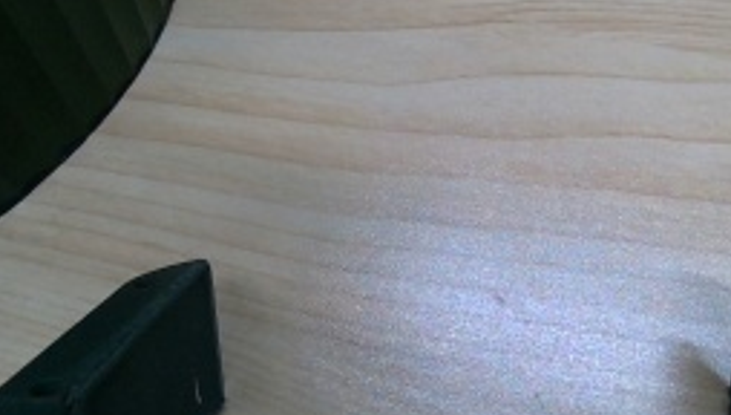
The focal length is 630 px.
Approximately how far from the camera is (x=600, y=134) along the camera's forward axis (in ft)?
0.403

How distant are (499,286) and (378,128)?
0.136ft

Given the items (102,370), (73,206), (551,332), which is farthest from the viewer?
(73,206)

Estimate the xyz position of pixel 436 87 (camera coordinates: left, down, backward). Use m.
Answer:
(-0.015, -0.025, -0.132)

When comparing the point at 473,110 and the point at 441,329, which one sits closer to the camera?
the point at 441,329

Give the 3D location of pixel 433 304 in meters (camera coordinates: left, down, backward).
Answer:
(-0.012, 0.017, -0.106)

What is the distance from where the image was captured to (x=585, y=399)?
9.5 centimetres

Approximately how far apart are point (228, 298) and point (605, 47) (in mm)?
95

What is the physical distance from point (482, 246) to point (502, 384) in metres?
0.025

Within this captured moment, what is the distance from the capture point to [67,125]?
12.6cm

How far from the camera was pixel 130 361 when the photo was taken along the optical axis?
6.7 centimetres

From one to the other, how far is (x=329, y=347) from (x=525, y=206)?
4.4 cm

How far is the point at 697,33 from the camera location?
13.6 centimetres

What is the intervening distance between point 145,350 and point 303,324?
0.039 metres

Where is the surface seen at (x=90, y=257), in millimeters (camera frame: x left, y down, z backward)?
(49, 9, -116)

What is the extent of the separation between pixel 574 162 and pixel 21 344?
103mm

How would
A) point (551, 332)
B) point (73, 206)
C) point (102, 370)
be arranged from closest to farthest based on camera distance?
point (102, 370), point (551, 332), point (73, 206)

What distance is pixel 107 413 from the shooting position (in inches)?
2.45

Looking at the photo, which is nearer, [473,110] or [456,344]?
[456,344]

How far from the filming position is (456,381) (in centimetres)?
9.9

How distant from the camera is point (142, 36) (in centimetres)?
13.8

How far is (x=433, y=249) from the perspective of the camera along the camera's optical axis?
0.367ft
